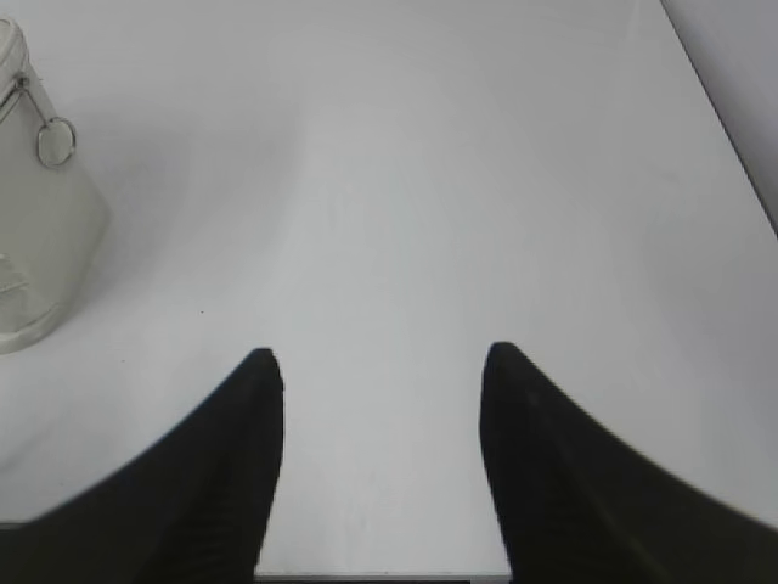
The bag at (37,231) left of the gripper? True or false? true
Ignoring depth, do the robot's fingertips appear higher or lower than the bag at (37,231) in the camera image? lower
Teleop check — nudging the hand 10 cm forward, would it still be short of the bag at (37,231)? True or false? true
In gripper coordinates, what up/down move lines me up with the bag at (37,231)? 5.3 cm down
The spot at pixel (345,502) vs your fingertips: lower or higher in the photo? lower
